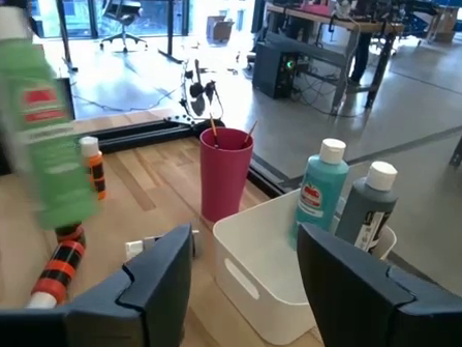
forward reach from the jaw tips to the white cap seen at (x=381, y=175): 0.24 m.
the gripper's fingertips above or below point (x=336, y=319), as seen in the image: Above.
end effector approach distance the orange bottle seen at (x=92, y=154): 0.39 m.
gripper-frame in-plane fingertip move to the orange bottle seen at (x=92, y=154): 0.20 m left / 0.08 m down.
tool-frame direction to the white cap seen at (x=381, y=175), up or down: Down.
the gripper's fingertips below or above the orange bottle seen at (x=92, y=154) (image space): Below.
